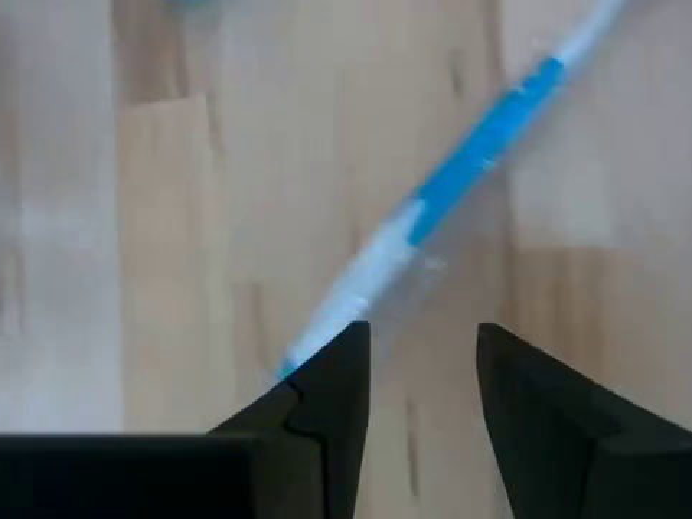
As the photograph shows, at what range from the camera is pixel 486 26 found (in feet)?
0.42

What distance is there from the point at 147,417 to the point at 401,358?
9.2cm

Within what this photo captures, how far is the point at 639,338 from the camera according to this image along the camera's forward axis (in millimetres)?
114

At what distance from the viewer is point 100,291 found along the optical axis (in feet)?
0.56

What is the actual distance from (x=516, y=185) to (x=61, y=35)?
17.2 cm

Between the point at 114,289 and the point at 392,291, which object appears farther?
the point at 114,289

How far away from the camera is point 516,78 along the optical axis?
12.6cm

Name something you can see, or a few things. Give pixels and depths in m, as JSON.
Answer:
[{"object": "blue-and-white wrapped toothbrush", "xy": [454, 188], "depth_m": 0.126}]

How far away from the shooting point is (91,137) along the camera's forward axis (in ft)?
0.57

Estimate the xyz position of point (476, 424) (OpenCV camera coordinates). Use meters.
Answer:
(0.037, 0.046, 0.128)

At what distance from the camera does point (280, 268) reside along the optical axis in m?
0.15

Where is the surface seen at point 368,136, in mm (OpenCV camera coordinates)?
(7, -37, 139)

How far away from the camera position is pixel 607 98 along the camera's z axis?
118 mm

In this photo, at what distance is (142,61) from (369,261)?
0.357ft

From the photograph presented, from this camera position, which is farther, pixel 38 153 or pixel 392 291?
pixel 38 153

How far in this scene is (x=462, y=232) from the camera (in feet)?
0.43

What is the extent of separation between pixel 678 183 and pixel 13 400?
231mm
